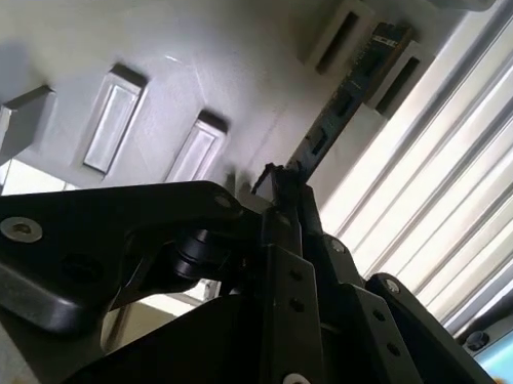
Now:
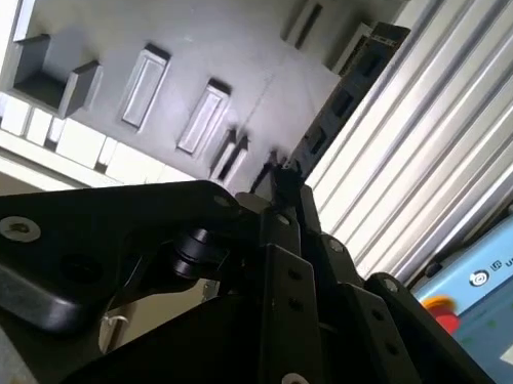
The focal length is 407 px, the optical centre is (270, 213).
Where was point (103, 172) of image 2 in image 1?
hidden
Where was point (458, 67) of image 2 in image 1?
out of view
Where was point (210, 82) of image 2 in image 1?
[201, 116]
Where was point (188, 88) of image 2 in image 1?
[171, 123]
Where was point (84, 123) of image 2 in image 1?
[35, 166]
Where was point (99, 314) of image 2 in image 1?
on the gripper
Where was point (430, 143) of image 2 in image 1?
[482, 191]
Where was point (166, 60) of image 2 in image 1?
[141, 87]
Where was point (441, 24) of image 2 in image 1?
[509, 40]
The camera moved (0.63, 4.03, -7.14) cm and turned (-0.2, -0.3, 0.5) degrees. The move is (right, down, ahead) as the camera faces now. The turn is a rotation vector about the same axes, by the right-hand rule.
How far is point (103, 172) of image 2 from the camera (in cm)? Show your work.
In image 1: hidden, so can't triangulate
Depth by eye ≈ 32.5 cm
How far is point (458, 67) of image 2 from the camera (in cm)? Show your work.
In image 1: out of view, so can't triangulate
Depth by eye ≈ 29.8 cm
